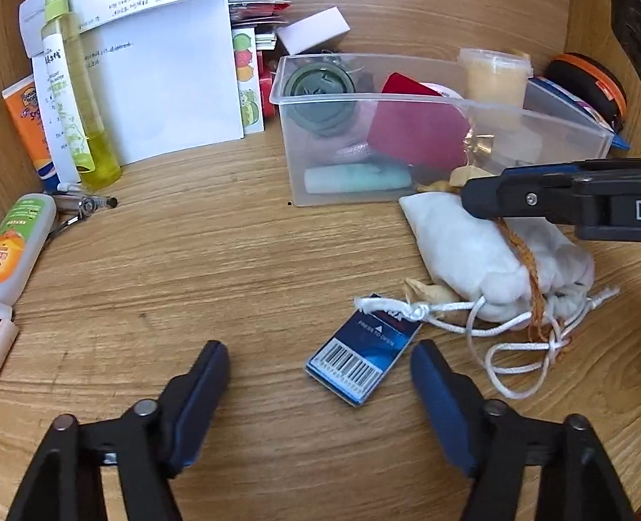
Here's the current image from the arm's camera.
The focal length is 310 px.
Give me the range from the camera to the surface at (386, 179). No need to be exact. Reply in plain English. Maybe 19 cm.
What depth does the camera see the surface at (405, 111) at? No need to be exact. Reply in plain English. Approximately 15 cm.
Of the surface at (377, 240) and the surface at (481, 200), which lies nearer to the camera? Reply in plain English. The closer one is the surface at (481, 200).
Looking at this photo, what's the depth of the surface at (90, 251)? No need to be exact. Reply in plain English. Around 17 cm.
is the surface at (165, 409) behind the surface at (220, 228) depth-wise No
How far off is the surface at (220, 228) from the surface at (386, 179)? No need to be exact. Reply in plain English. ~11 cm
